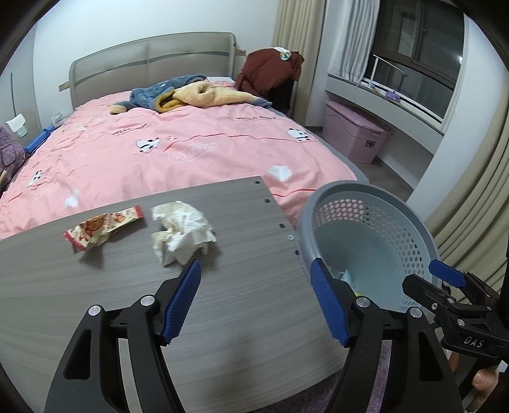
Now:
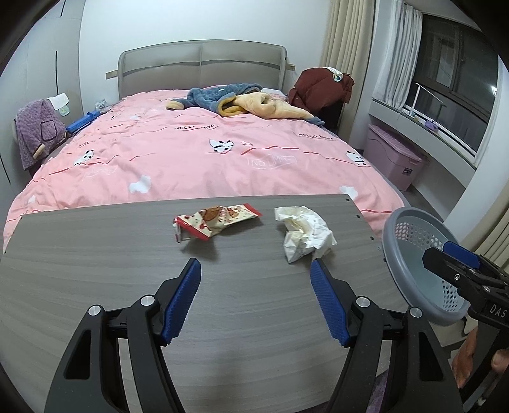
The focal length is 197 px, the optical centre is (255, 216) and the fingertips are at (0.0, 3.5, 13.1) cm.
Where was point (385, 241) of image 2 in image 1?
[300, 228]
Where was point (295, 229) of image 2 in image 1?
[166, 229]
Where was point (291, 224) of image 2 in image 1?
[163, 223]
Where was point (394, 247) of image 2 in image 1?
[308, 234]
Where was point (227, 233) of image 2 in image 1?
[115, 239]
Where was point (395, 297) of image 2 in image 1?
[309, 301]
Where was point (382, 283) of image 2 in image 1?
[286, 285]
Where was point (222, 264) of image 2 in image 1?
[108, 271]
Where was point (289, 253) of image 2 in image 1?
[158, 256]
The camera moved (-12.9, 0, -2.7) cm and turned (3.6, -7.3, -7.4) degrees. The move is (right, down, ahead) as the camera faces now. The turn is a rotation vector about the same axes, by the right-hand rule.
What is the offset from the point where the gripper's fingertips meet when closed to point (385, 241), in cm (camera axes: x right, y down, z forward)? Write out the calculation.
In image 1: (300, 228)
Lens distortion: too large to triangulate
Depth by eye ~ 27.2 cm
Right of the camera ~ 21.6 cm
Down from the camera ~ 4.1 cm
From the fingertips = (right, down, depth) - fingertips = (21.6, 4.1, 27.2) - (0.0, 3.5, 13.1) = (21.6, 0.6, 14.1) cm
Would closing now pinch that exact spot? no
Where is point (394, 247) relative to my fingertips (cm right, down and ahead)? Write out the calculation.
In image 1: (308, 234)
Lens distortion: too large to triangulate
Depth by eye ~ 24.8 cm
Right of the camera ~ 21.8 cm
Down from the camera ~ 4.8 cm
From the fingertips = (right, down, depth) - fingertips = (21.8, 4.8, 24.8) - (0.0, 3.5, 13.1) = (21.8, 1.3, 11.7) cm
Would closing now pinch that exact spot? no
